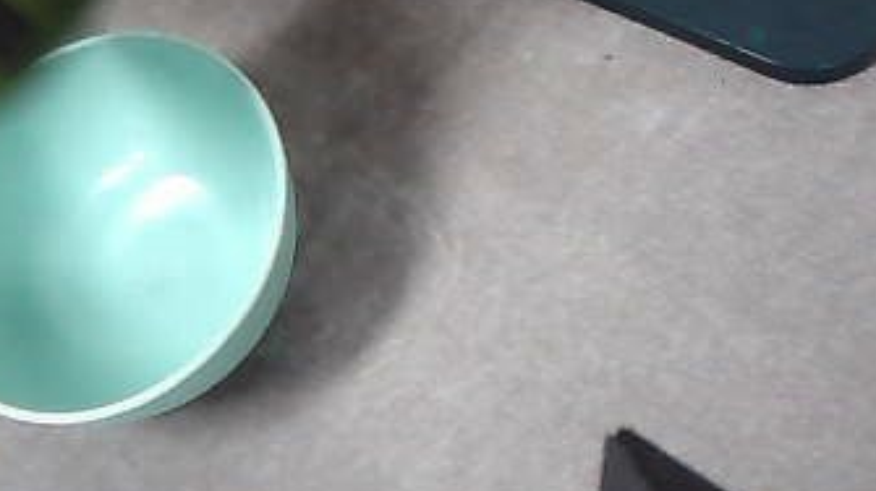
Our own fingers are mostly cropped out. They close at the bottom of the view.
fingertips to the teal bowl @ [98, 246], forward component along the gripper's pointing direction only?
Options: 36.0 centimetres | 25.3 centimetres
25.3 centimetres
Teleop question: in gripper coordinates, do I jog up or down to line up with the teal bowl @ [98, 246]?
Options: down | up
down
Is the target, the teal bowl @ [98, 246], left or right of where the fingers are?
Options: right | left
left
